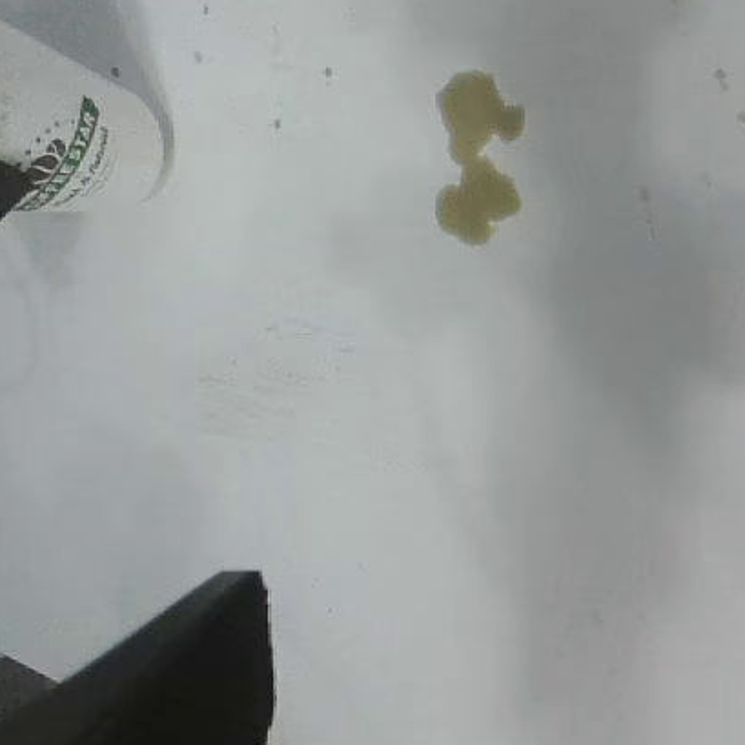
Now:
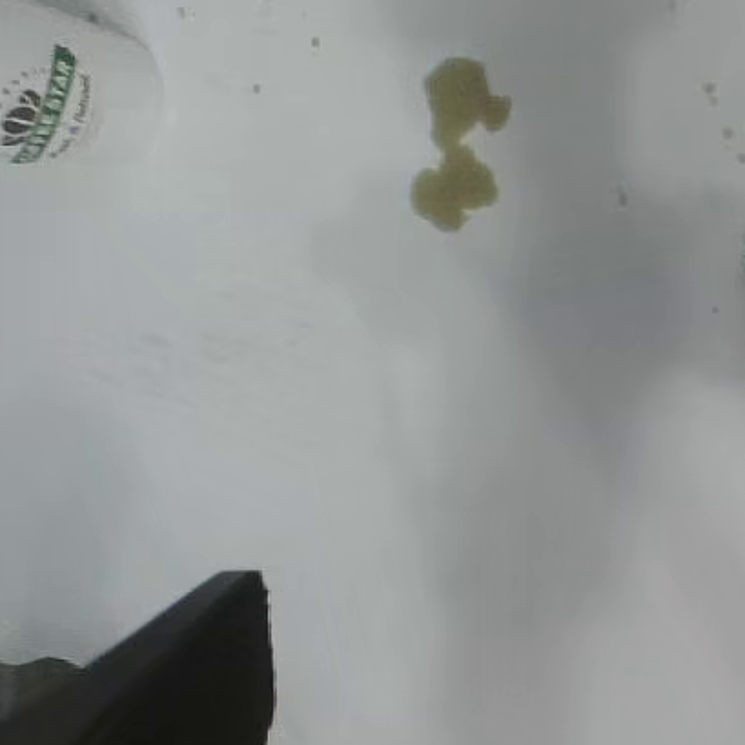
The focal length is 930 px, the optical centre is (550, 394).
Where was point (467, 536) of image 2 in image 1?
[521, 547]
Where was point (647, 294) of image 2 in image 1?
[678, 288]
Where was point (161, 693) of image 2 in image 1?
on the gripper
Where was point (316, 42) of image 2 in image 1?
[328, 72]
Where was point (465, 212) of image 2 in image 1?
[490, 224]
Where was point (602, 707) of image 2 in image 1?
[672, 709]
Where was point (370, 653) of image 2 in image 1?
[437, 671]
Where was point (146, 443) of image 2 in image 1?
[202, 483]
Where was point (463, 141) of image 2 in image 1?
[481, 154]
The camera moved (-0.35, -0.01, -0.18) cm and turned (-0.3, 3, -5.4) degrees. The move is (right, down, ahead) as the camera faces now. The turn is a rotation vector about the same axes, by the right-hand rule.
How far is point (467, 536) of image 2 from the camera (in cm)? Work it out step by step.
Same point in image 1: (521, 547)
Lens distortion: small
With the camera's turn undone = (521, 547) rotated by (0.3, -3, 5.4) degrees = (458, 537)
Parallax in x = 458 - 467 = -9 px, too small to triangulate
Estimated depth ~ 36.6 cm
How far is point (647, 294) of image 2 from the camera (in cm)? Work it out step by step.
Same point in image 1: (678, 288)
Lens distortion: small
With the camera's turn undone = (678, 288) rotated by (0.3, -3, 5.4) degrees = (638, 294)
Parallax in x = 638 - 647 = -9 px, too small to triangulate
Estimated depth ~ 32.4 cm
